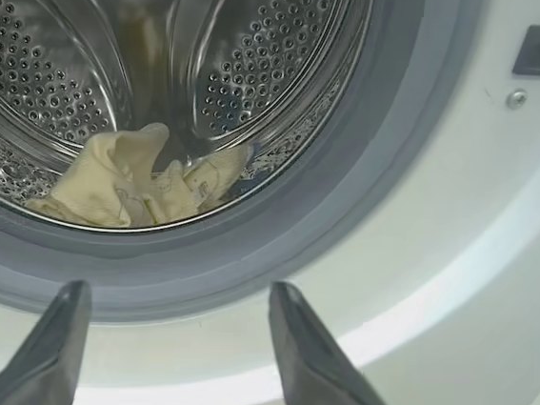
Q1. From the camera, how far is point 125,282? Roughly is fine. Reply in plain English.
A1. Estimated at 277 mm.

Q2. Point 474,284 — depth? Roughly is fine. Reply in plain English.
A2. That's 280 mm.

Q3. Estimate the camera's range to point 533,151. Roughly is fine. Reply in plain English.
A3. I'd say 255 mm.

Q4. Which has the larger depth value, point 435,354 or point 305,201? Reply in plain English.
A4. Point 435,354 lies farther out.

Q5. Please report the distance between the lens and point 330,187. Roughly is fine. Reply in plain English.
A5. About 255 mm.

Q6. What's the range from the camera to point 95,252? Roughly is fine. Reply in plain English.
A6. Roughly 292 mm from the viewpoint.

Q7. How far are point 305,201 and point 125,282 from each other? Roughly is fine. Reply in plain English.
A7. It comes to 118 mm.

